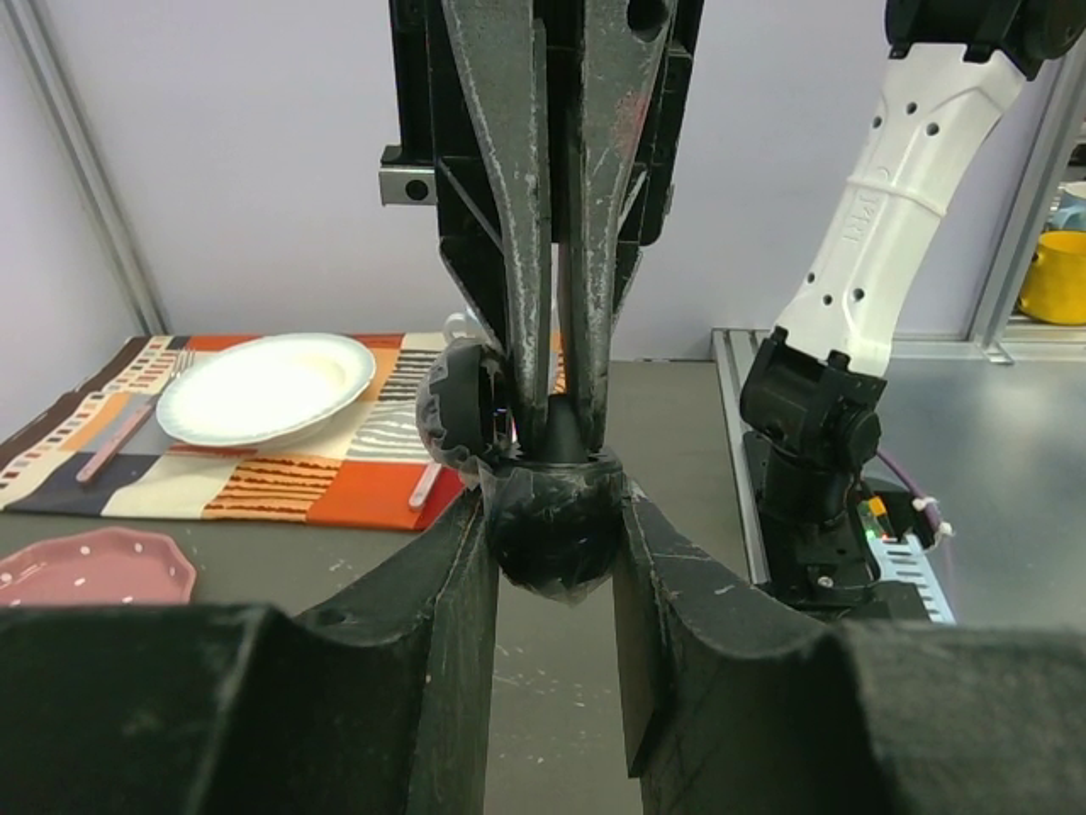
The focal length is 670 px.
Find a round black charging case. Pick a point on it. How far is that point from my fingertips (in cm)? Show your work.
Where the fingertips would meet: pixel (555, 494), depth ≈ 14.9 cm
Round black charging case: pixel (552, 544), depth ≈ 10.9 cm
Ahead = object depth - fingertip depth = 10.9 - 14.9 = -4.0 cm
Right of the fingertips ≈ -0.1 cm
Down from the fingertips ≈ 0.3 cm
Distance = √(ahead² + right² + down²) = √((-4.0)² + (-0.1)² + 0.3²) = 4.0 cm
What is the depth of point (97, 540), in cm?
51.4
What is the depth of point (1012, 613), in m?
0.444
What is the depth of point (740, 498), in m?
0.551
